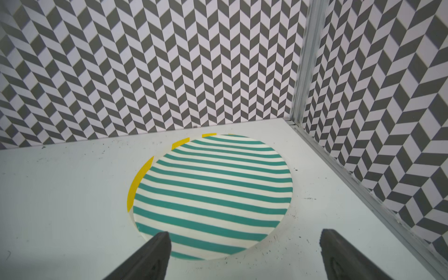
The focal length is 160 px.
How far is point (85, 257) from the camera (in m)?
0.189
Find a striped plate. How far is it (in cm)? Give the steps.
Location: (213, 189)
Edges: (133, 220), (289, 172)
Size in pixels = √((289 - 133)² + (220 - 172)²) = 163 px
Actual size ≈ 26.4 cm
Distance = focal length · actual size / size in pixels = 160 · 26.4 / 163 = 25.9 cm
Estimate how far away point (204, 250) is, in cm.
19.2
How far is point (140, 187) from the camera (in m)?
0.267
